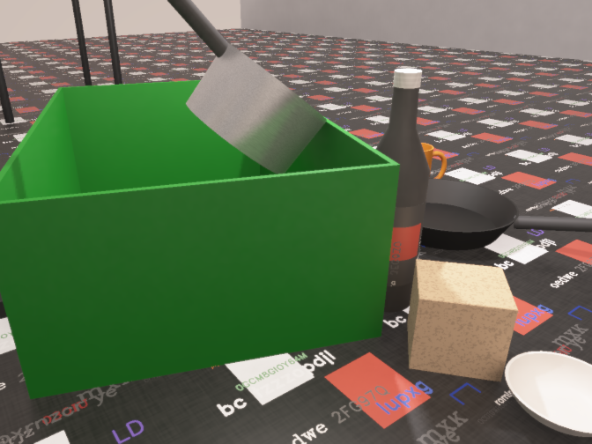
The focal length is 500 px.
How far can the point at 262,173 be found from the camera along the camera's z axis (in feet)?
3.601

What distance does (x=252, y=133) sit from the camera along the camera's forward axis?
0.602 meters

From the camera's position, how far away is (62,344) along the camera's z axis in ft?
1.596

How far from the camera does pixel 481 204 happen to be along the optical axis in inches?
37.28

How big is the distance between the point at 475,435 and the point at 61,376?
0.416 m

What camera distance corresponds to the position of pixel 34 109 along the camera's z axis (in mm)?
1747

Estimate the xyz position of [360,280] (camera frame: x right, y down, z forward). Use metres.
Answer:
(0.073, 0.066, 0.568)

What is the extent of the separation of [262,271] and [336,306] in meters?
0.105

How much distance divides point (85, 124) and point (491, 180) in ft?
2.850

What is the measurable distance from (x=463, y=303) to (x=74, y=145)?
0.801m

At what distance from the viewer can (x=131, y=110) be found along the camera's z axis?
97.7cm

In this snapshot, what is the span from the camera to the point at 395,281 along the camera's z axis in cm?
64.0

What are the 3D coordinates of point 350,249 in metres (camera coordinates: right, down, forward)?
(0.059, 0.030, 0.546)

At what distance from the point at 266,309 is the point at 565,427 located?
0.299m

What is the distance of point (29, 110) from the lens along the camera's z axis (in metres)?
1.734

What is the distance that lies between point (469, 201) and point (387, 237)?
47.3cm

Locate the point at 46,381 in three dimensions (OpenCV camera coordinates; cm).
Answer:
(-25.9, 16.6, 49.9)

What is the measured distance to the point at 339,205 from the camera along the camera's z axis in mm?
519
